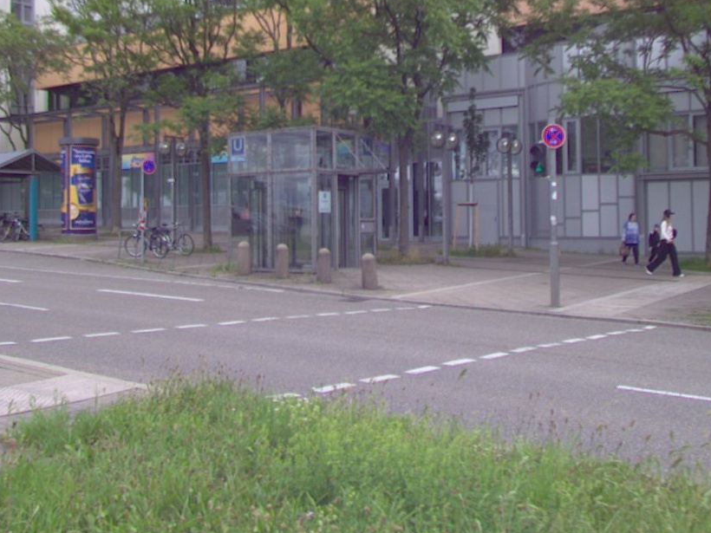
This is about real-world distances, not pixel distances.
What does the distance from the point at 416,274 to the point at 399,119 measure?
13.8ft

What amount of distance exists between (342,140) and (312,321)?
1127cm

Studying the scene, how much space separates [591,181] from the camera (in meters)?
30.7

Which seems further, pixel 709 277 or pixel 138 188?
pixel 138 188

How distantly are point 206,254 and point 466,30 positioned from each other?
40.3 ft

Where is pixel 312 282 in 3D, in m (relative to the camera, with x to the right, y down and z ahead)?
(-0.97, 0.32, 19.47)

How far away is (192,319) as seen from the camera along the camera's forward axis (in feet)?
41.8

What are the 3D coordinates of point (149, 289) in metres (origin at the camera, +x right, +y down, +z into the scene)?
(-4.36, 0.48, 18.37)

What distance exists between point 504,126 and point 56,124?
92.1ft

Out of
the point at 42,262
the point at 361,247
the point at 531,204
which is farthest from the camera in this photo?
the point at 531,204

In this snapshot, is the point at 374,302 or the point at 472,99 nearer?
the point at 374,302

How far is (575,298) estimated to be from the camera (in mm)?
17090

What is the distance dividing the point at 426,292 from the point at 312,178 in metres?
7.15

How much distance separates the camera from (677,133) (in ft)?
83.0

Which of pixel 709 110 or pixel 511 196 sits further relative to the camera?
pixel 511 196

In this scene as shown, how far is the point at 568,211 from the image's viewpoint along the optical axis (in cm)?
3111

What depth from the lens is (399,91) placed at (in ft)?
84.5

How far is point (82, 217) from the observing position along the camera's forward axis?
35.0 metres

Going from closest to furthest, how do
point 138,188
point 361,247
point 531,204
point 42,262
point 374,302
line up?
1. point 374,302
2. point 361,247
3. point 42,262
4. point 531,204
5. point 138,188

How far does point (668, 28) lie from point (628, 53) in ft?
4.33

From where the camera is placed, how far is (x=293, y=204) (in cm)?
2446

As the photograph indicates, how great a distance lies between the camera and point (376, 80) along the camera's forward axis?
72.8 feet

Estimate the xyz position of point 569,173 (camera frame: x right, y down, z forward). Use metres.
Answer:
(7.68, -3.25, 30.97)
